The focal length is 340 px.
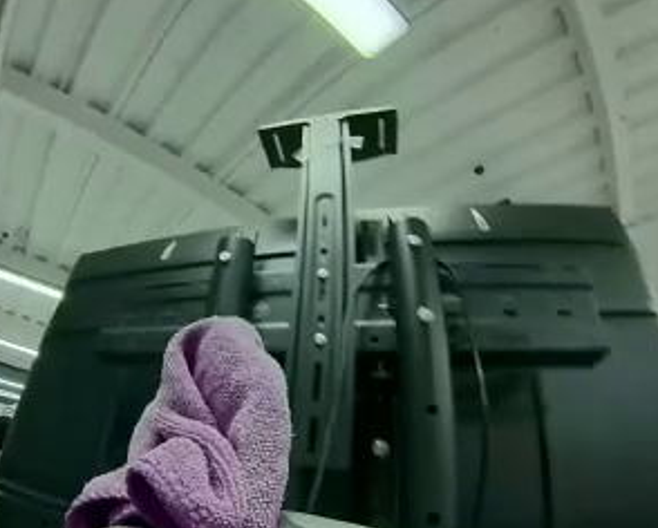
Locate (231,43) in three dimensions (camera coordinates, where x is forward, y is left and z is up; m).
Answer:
(1.411, 0.379, 1.014)

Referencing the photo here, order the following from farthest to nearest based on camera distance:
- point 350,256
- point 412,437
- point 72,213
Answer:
1. point 72,213
2. point 350,256
3. point 412,437

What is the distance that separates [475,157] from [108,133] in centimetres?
198.7

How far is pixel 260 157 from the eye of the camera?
6.397 ft

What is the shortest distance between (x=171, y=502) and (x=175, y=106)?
6.372 feet

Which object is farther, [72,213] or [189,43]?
[72,213]

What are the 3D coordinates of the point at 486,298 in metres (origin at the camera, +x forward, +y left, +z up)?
(0.393, -0.183, -0.035)

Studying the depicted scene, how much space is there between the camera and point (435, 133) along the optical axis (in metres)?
1.841

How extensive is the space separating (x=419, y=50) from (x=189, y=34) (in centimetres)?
100.2

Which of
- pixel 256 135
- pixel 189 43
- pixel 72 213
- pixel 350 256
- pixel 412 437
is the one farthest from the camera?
pixel 72 213

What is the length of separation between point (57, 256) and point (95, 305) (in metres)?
2.794

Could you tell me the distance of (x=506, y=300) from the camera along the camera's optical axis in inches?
15.25

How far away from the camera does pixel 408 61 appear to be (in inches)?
60.09

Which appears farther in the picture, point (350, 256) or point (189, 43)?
point (189, 43)

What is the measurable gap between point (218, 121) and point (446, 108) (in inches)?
45.54

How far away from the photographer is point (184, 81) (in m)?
1.523

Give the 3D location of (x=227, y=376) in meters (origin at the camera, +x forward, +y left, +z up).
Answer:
(0.104, 0.033, -0.037)

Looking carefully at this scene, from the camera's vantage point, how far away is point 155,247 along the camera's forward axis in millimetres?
660

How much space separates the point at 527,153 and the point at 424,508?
2.155 m

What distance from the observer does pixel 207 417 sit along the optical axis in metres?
0.093

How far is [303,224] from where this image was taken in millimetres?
464

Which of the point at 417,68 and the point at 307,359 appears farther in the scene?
the point at 417,68

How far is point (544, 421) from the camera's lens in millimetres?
366
